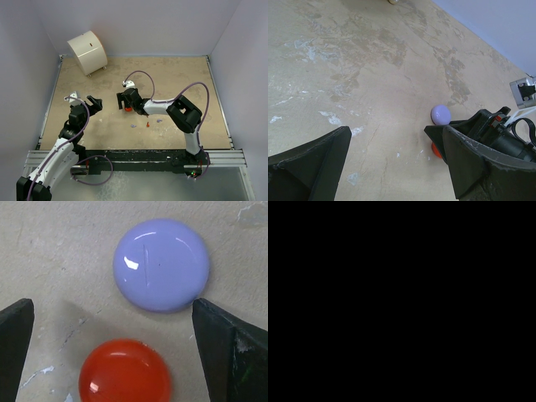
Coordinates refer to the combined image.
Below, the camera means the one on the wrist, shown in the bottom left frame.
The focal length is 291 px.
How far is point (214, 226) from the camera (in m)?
0.159
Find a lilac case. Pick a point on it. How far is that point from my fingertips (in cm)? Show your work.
Where the fingertips would meet: at (112, 305), depth ≈ 15.0 cm
Lilac case: at (161, 264), depth ≈ 14.8 cm
Ahead = object depth - fingertip depth = 14.8 - 15.0 = -0.2 cm
Right of the fingertips ≈ 2.5 cm
Down from the fingertips ≈ -2.1 cm
Straight-line distance = √(ahead² + right² + down²) = √((-0.2)² + 2.5² + (-2.1)²) = 3.3 cm
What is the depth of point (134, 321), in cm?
16.6
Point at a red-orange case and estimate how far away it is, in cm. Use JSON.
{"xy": [125, 386], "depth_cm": 14.7}
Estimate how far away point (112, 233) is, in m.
0.169
